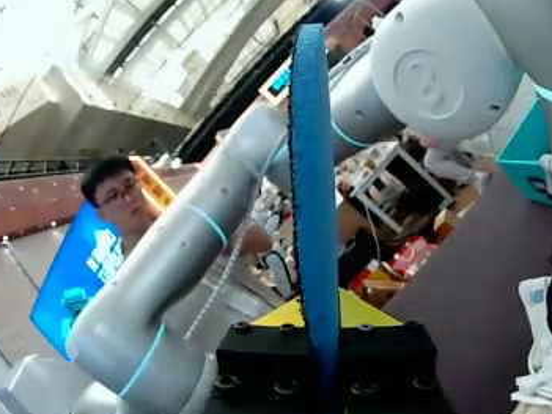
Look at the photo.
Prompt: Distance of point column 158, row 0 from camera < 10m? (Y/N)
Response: Y

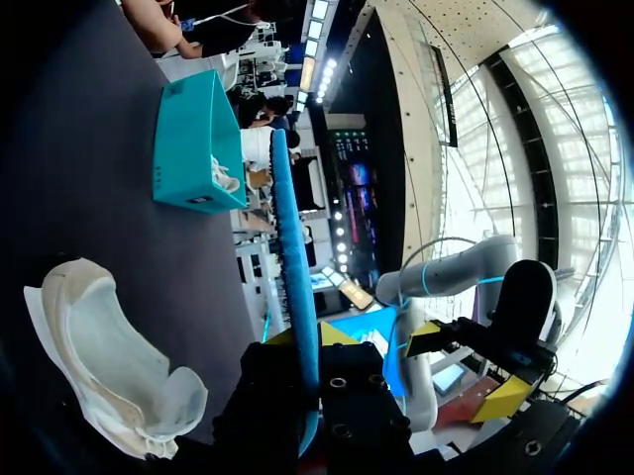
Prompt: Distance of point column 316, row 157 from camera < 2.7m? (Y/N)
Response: N

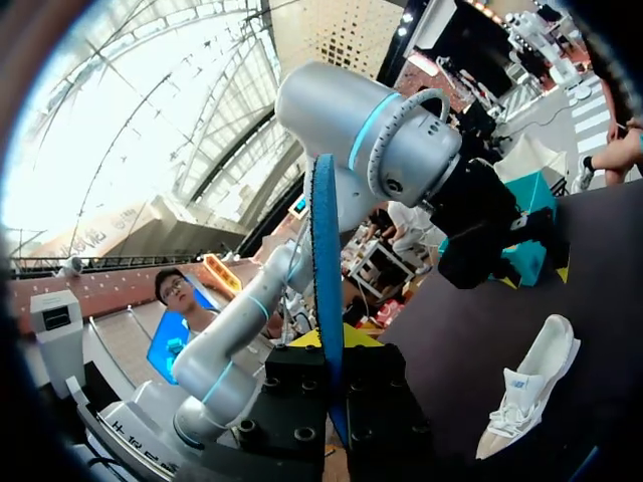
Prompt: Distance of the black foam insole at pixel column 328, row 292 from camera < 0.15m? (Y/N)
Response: Y

